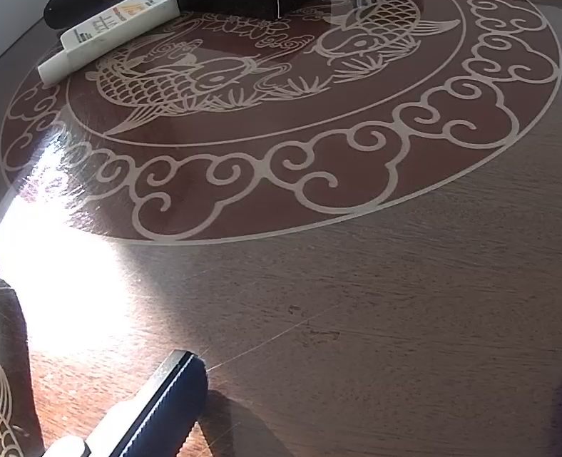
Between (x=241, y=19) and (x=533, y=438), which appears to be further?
(x=241, y=19)

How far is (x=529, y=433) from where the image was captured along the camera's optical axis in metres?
0.092

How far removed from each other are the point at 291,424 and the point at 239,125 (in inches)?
5.02

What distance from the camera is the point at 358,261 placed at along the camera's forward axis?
0.136 m

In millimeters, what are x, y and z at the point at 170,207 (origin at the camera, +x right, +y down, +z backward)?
(-43, -8, -167)

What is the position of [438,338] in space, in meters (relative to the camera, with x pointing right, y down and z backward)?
(0.044, 0.031, -0.116)

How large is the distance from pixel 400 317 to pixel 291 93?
0.120 metres

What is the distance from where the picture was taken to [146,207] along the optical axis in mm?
170

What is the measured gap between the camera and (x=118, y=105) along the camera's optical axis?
0.223 meters

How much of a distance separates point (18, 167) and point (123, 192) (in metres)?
0.089

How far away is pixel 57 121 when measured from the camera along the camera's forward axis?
230mm

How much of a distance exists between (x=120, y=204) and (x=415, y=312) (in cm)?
12.3

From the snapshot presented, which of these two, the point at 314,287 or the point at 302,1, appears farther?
the point at 302,1

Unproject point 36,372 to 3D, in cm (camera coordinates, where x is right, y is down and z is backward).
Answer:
(-9.1, 4.9, -13.5)

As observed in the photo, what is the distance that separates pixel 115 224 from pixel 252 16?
16.4 centimetres

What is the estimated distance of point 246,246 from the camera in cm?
14.9

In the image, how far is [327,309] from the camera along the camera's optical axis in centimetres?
12.9

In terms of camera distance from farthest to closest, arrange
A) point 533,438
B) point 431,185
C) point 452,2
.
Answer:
point 452,2 → point 431,185 → point 533,438

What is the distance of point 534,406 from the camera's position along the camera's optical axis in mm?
96

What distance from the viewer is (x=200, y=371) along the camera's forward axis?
0.380 ft

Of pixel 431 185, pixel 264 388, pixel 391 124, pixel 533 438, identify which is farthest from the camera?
pixel 391 124

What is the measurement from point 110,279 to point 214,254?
0.135ft
